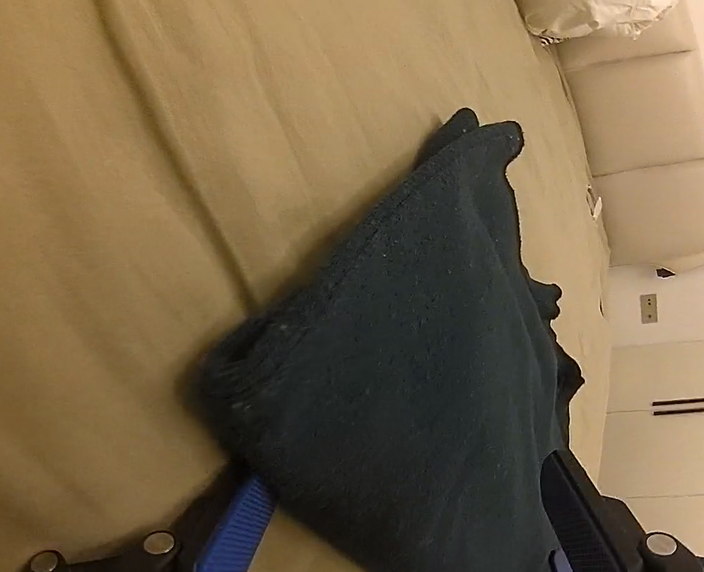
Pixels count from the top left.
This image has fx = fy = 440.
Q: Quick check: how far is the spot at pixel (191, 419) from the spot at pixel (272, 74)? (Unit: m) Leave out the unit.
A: 0.119
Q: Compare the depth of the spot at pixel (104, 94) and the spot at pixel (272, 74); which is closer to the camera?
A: spot at pixel (104, 94)
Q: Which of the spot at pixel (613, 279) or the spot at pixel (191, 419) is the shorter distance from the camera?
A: spot at pixel (191, 419)
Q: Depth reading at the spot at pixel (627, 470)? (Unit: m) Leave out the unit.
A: 1.445
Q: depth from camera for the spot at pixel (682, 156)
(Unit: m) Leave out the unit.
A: 1.388
